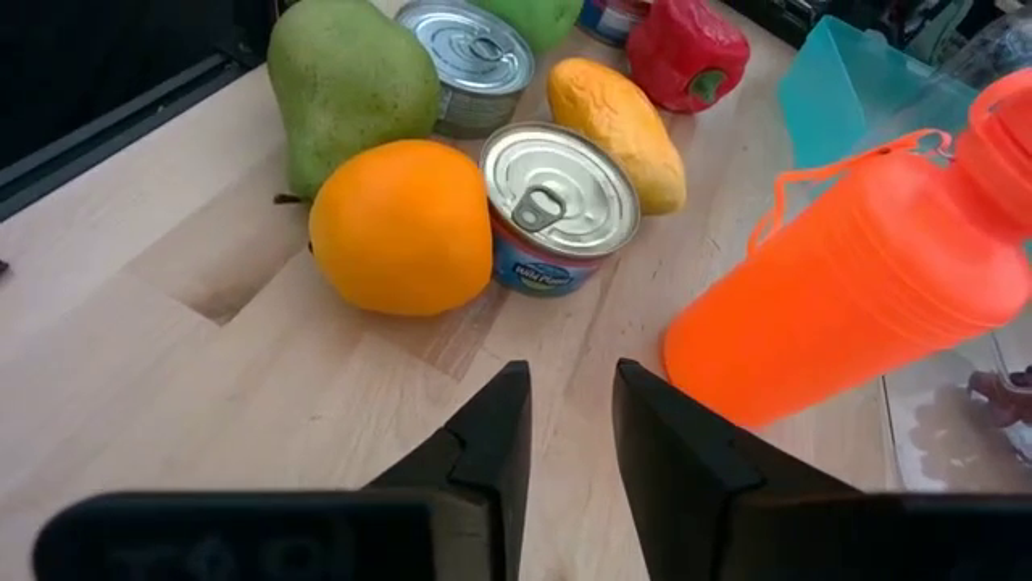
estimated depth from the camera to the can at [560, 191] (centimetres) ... 25.9
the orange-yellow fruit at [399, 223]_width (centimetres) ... 6.9
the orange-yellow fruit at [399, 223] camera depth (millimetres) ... 187
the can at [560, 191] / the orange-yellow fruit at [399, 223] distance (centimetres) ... 9.9
